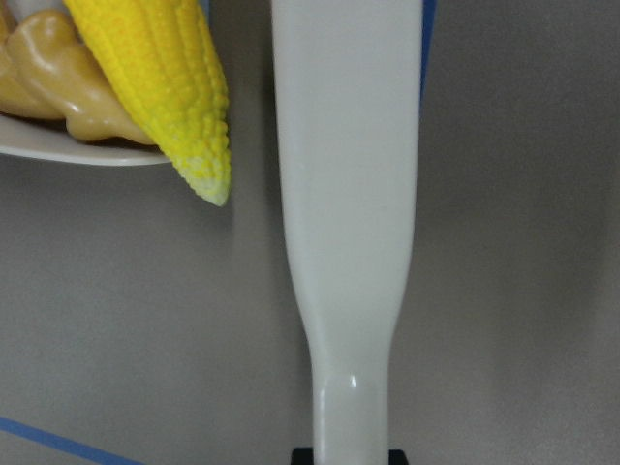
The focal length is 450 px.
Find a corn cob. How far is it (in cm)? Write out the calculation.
Position in the image: (151, 46)
Endpoints: (128, 111), (218, 58)
Apparent size = sqrt((218 - 128)^2 + (111 - 58)^2) = 104 px
Physical size: about 3.9 cm
Distance from the camera = focal length * physical size / apparent size = 450 * 3.9 / 104 = 16.9 cm
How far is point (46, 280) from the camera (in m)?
0.259
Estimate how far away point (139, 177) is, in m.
0.227
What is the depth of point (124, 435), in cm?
26.7
